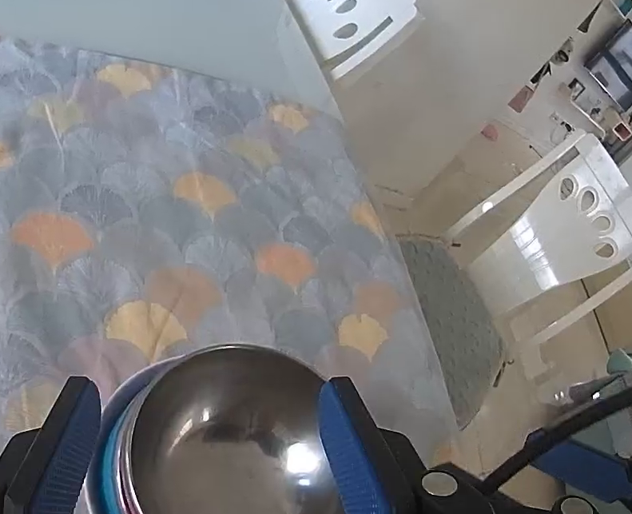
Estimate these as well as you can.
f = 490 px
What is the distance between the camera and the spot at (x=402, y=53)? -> Approx. 4.5 feet
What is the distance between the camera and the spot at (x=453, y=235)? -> Approx. 4.2 feet
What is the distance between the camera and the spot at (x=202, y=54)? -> Approx. 1.8 feet
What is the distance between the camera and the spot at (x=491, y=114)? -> Approx. 5.6 feet
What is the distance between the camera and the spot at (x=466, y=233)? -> Approx. 4.2 feet
